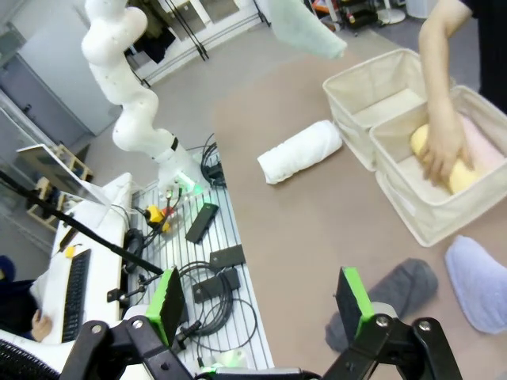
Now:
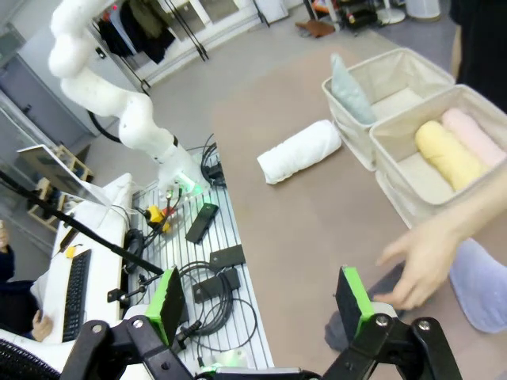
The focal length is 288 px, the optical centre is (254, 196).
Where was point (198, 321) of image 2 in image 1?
[198, 321]
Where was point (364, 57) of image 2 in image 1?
[364, 57]
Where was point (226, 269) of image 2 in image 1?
[226, 269]
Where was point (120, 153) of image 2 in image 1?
[120, 153]
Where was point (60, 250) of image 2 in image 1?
[60, 250]
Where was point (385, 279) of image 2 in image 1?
[386, 280]
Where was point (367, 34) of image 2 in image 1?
[368, 34]
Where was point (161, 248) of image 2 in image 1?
[161, 248]
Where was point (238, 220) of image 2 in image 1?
[238, 220]
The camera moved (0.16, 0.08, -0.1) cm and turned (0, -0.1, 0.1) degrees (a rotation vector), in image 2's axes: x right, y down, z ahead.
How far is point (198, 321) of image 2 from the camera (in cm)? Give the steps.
Match in image 1: (198, 321)
Lens distortion: too large to triangulate
Depth ~ 75.6 cm
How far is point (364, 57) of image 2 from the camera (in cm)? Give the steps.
Match in image 1: (364, 57)
Lens distortion: too large to triangulate
Depth ~ 230.8 cm
